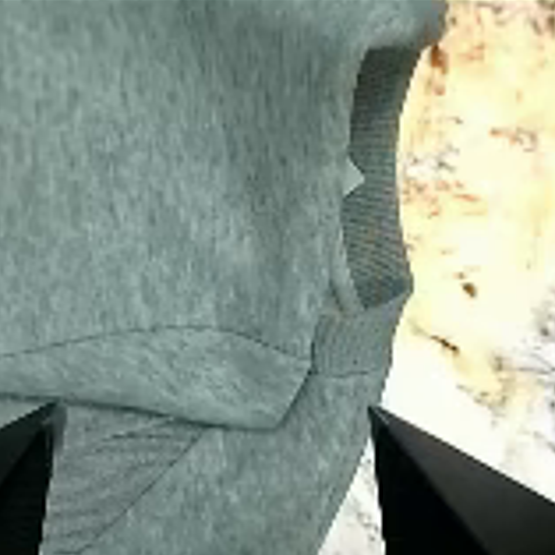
### What's the length of the vector from the point at 390,90 to the point at 68,107? (Unit: m) Reply in plain English.
About 0.120m apart.

### So how far is the point at 97,259 from the point at 341,284? (Unit: m) Reply in plain English.
Roughly 0.095m in a straight line.

### Estimate how far from the lens the point at 341,284 is. (Unit: m) Reply in plain English.
I'd estimate 0.306m.

### Judging from the image, how far is the point at 500,312 from the point at 284,252? (Unit: m) Reply in plain English.
Around 0.082m.

### How far off is the point at 68,107 from whoever took this picture? (Unit: m) Reply in plain English.
I'd say 0.309m.

### Please tell me the depth of the point at 97,259 as seen from the camera. (Unit: m) Reply in plain English.
0.315m or so.

### How far into the scene is the point at 500,312, counting from the camera? (Unit: m) Reply in plain English.
Approximately 0.305m.

